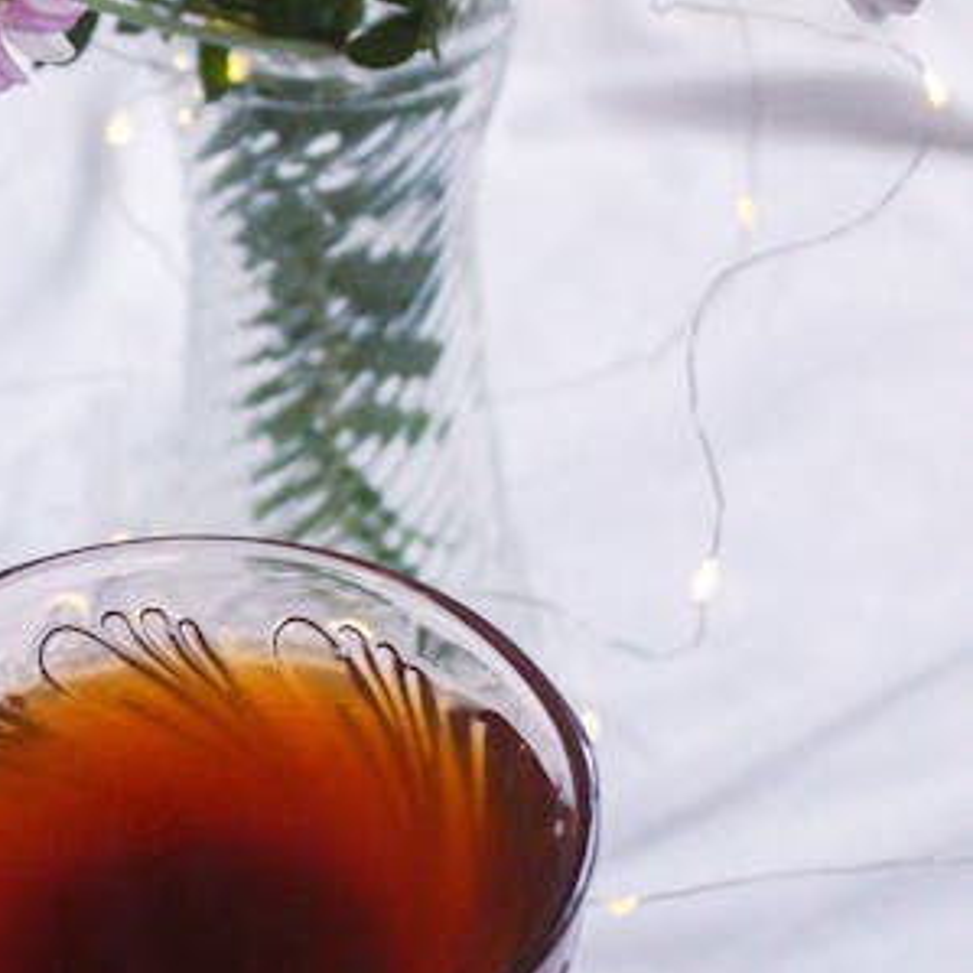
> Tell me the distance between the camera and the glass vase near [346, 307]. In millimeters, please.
670 mm
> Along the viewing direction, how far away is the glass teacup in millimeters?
541 mm
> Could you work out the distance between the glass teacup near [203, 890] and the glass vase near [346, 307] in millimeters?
153 mm
